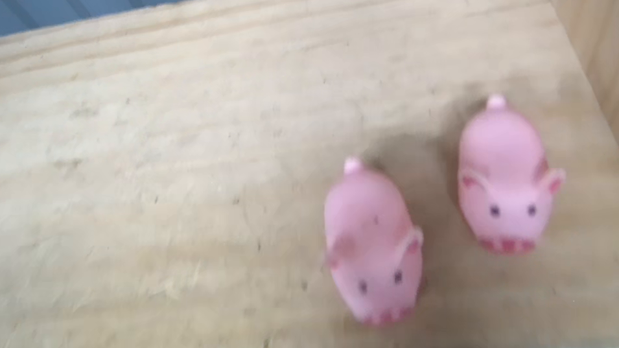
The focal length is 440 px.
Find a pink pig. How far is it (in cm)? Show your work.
Location: (508, 181)
Endpoints: (460, 207), (544, 151)
Size in pixels = √((544 − 460)² + (207 − 151)²) = 101 px
True size ≈ 3.3 cm
Distance from the camera = focal length × true size / size in pixels = 440 × 3.3 / 101 = 14.4 cm
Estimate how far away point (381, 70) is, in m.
0.210
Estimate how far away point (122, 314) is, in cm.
16.8
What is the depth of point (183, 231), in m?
0.182
